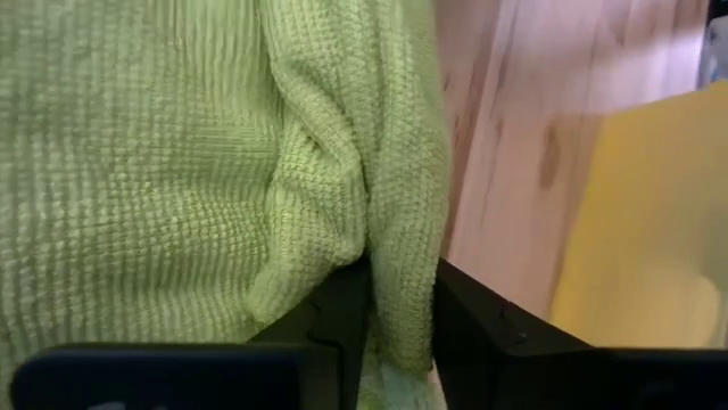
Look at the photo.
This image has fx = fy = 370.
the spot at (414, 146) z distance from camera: 3.5 in
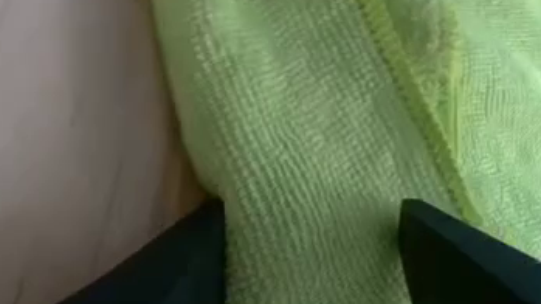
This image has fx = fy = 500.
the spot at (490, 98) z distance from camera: 5.9 in
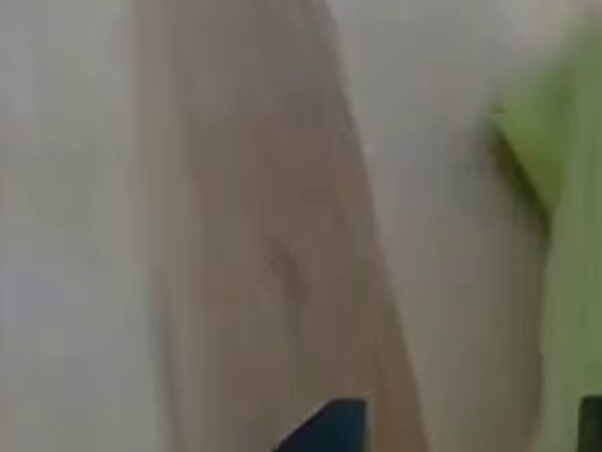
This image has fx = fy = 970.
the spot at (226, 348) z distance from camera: 6.8 in
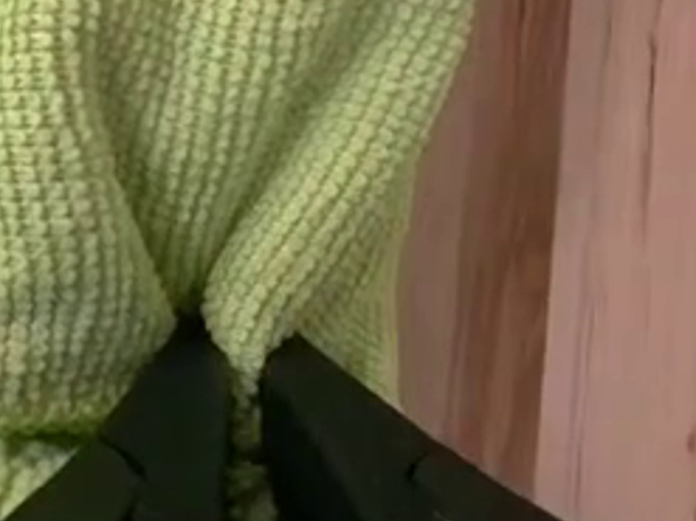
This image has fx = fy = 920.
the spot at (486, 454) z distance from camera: 5.0 in
